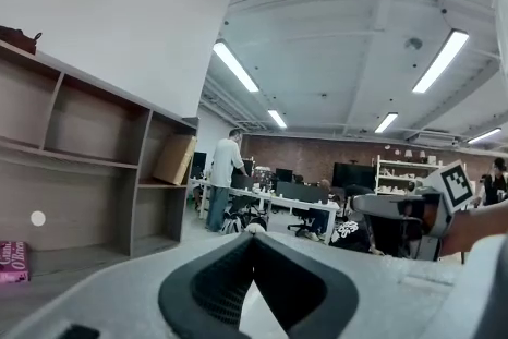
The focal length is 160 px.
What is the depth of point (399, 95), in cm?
249.1
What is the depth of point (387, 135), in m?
4.275
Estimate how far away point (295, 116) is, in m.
4.533
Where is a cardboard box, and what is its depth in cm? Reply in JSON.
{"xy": [172, 159], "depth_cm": 68.9}
